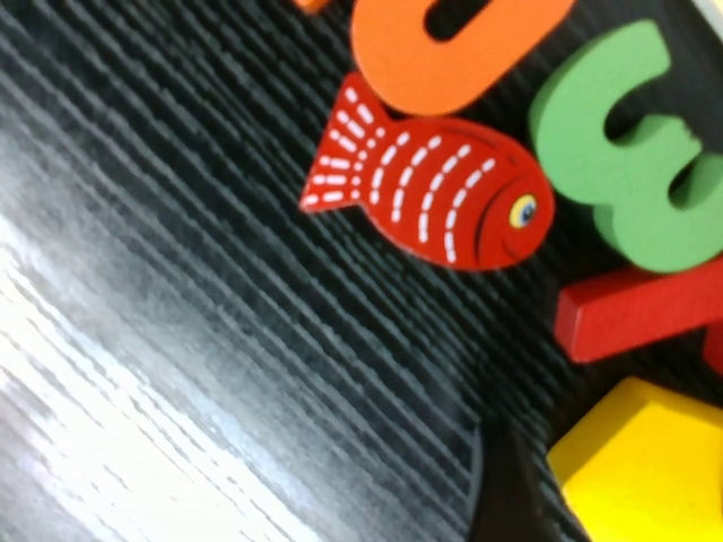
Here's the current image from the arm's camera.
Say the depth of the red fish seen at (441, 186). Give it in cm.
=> 10.6
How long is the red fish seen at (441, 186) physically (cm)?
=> 3.8
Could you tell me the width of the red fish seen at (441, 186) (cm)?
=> 2.2
